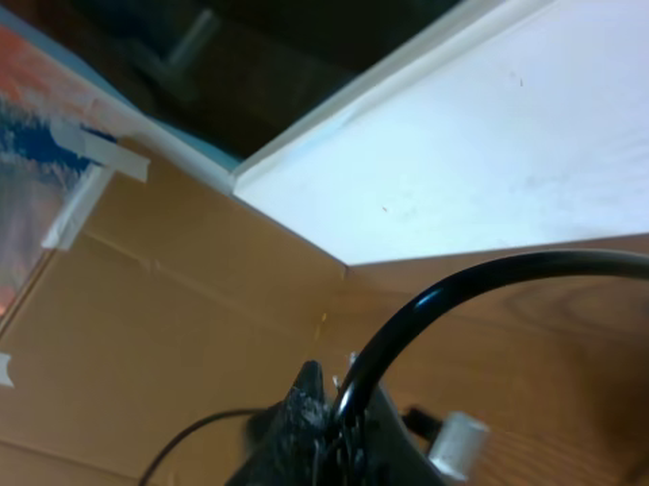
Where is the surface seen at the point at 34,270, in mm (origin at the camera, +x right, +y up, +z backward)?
(-547, -52, -827)

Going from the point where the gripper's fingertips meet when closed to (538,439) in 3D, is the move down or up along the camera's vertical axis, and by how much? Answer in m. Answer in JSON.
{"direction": "down", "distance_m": 0.207}

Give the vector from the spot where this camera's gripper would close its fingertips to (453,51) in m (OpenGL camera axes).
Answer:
(0.129, 0.226, -0.340)

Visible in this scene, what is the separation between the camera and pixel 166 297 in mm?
931

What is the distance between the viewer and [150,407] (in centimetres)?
89.5

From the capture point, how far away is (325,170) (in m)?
0.751

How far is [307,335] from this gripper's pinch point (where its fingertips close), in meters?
0.997

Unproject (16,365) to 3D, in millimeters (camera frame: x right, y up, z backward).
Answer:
(-559, -222, -796)

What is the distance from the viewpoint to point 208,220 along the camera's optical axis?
99.1cm

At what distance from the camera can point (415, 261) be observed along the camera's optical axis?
3.011 ft

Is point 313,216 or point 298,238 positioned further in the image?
point 298,238

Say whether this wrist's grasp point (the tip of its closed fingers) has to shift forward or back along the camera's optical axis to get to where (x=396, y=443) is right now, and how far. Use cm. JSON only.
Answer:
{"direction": "back", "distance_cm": 3.2}

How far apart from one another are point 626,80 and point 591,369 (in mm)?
335

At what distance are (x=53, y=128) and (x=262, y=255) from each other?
0.501 metres

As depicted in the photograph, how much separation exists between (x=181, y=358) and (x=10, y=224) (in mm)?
415

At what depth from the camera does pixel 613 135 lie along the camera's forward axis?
441 mm

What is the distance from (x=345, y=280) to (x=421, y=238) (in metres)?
0.332

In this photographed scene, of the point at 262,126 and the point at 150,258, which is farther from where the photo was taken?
the point at 150,258

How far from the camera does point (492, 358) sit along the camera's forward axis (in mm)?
646

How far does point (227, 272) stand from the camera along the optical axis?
99.8cm

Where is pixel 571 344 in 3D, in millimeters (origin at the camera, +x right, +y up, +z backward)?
(319, -132, -560)

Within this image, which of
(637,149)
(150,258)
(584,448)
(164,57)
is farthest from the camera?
(150,258)

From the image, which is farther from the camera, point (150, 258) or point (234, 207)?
point (234, 207)

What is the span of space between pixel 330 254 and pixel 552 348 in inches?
24.42

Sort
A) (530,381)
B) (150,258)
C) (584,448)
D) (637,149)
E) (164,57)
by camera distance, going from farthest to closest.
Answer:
1. (150,258)
2. (164,57)
3. (530,381)
4. (584,448)
5. (637,149)

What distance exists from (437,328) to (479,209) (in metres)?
0.229

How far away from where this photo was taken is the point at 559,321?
23.24 inches
